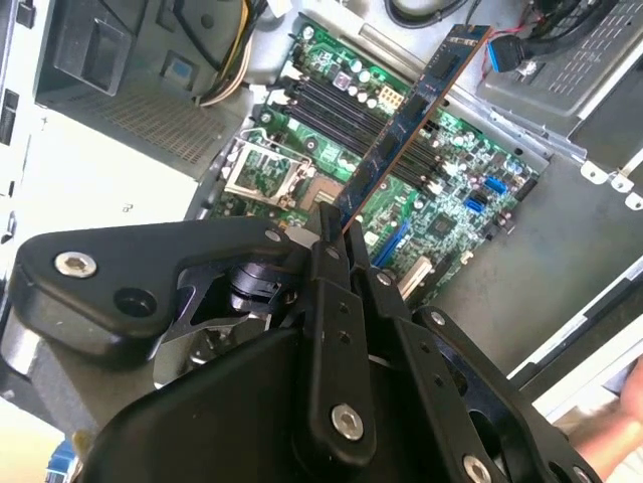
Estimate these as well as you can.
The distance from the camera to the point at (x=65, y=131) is 19.2 cm.
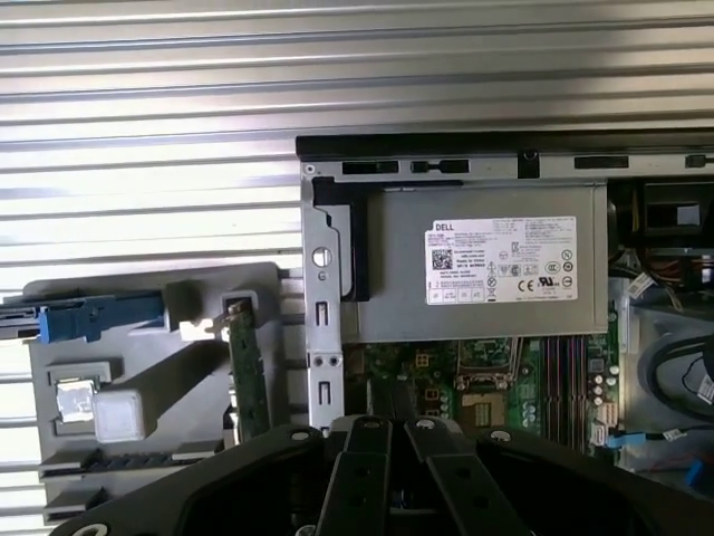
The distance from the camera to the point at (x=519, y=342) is 36.4 cm.
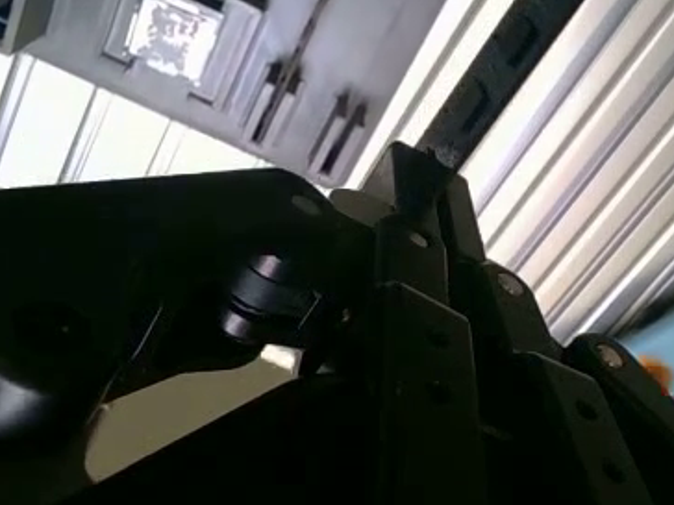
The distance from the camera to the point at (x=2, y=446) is 7.0 cm.
